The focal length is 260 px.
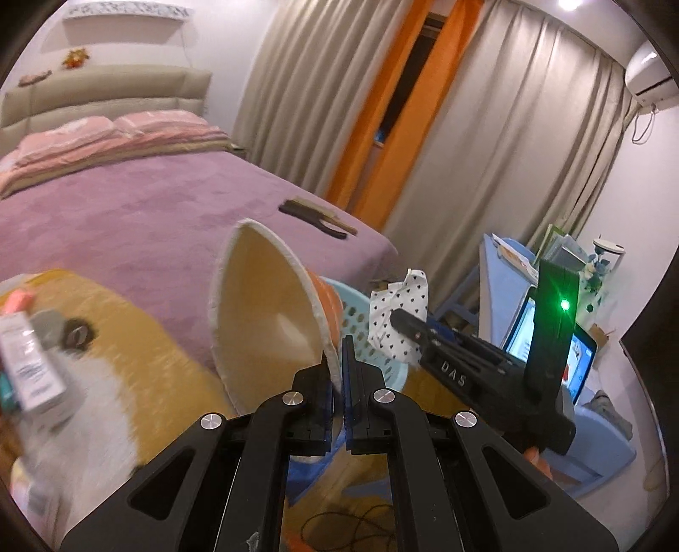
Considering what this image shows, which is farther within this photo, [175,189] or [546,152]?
[546,152]

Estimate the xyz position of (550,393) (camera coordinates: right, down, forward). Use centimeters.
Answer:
(12.0, 6.4, 10.1)

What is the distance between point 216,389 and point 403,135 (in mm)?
1755

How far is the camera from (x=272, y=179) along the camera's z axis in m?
1.366

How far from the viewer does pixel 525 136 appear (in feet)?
3.592

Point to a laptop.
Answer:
[581,359]

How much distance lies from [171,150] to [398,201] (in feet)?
5.044

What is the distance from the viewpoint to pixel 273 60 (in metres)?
1.676

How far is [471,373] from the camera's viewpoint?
129 millimetres

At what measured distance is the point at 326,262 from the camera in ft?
2.846

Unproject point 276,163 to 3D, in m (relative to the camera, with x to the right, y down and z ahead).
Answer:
(-0.540, -1.019, 2.047)

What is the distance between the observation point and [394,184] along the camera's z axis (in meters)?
1.664

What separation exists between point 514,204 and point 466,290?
0.688 metres

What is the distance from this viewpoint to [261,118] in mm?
1953

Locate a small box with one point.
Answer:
[30, 364]

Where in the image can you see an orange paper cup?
(263,306)

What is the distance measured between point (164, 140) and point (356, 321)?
1585mm

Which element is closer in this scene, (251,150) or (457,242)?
(457,242)

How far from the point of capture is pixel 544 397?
10.3 cm

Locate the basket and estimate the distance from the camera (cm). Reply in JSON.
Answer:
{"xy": [361, 327], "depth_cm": 48.5}

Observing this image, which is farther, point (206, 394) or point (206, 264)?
point (206, 264)
